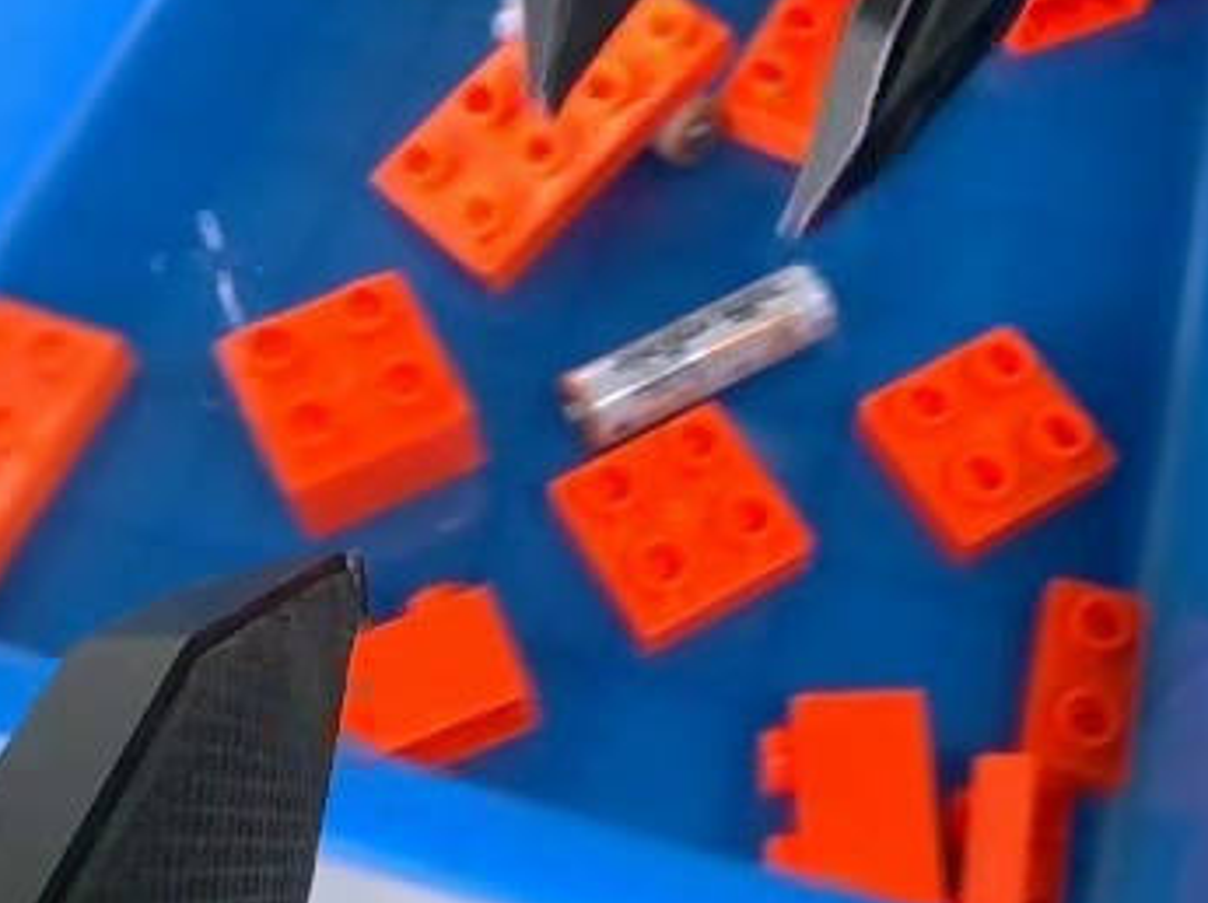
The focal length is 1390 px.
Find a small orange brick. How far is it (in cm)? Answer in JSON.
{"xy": [684, 526], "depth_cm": 20.9}
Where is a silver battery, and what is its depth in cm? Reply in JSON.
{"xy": [737, 334], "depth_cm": 22.3}
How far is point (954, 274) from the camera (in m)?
0.242
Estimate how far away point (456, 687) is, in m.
0.192
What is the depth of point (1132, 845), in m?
0.186
